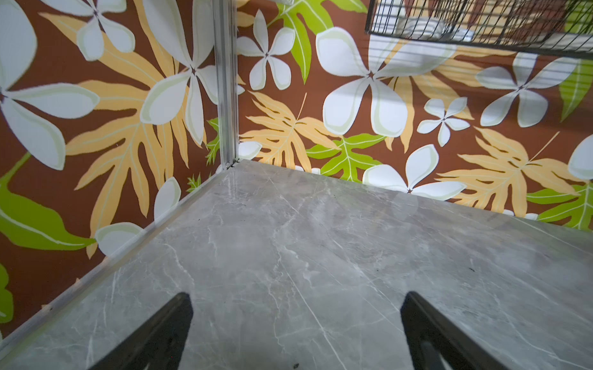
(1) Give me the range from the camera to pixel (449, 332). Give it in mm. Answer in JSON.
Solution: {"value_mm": 70}
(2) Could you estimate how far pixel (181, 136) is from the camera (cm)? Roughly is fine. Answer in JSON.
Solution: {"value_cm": 42}
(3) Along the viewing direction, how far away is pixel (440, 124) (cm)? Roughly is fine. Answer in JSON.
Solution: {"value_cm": 46}
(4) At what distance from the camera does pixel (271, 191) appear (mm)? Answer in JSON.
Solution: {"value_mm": 439}
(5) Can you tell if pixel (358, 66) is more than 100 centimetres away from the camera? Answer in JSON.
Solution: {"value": false}
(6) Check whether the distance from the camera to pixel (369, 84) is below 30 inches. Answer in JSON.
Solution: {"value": true}
